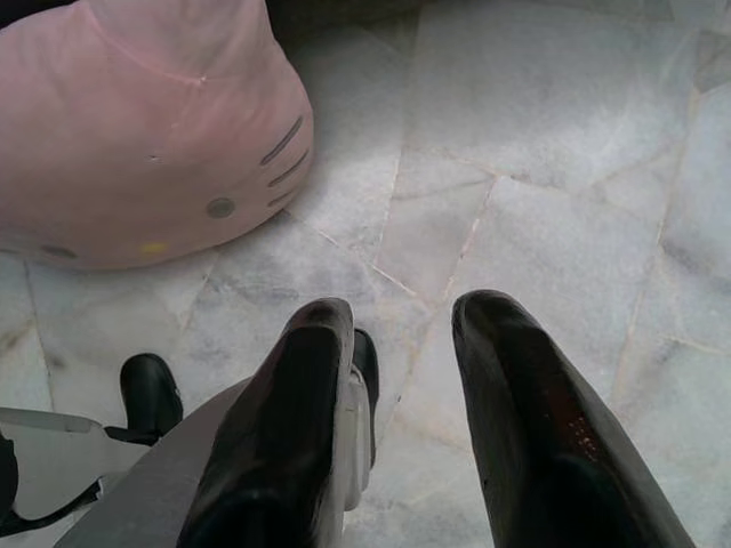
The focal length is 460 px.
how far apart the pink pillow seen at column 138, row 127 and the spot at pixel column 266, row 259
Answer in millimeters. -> 277 mm
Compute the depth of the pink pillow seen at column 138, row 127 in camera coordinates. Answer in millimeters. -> 401 mm
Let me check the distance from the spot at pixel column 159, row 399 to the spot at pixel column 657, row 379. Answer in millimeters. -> 665 mm
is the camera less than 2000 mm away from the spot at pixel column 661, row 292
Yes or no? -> Yes
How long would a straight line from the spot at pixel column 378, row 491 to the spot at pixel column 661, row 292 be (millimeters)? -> 472 mm
